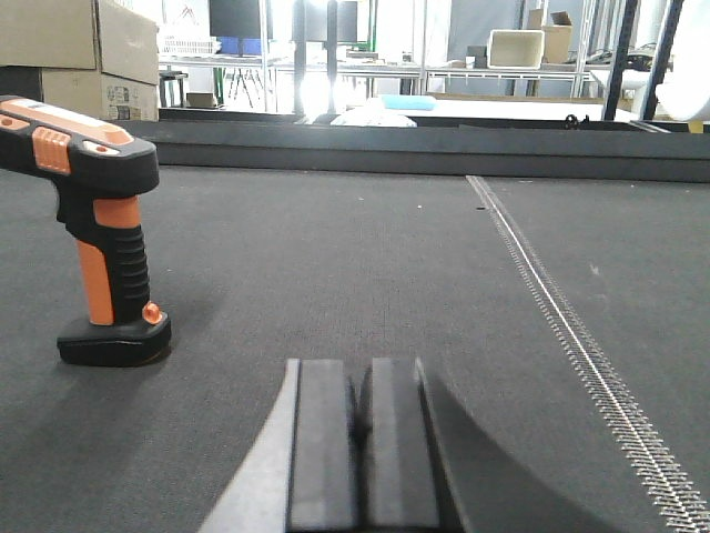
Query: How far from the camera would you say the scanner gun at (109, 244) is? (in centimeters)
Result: 38.5 cm
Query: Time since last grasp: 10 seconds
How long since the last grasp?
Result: 10 seconds
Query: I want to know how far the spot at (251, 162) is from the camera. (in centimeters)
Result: 100.9 cm
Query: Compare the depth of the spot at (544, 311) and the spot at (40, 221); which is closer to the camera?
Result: the spot at (544, 311)
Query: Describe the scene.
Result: A black and orange handheld device with a pistol-style grip stands upright on a dark, flat surface, with gripper jaws reaching in from the bottom. A pale stitched line runs along the right side of the surface. Behind it are cardboard boxes, metal shelving and other items in a bright room.
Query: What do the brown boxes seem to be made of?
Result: Cardboard
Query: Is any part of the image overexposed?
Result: Yes, the bright background areas
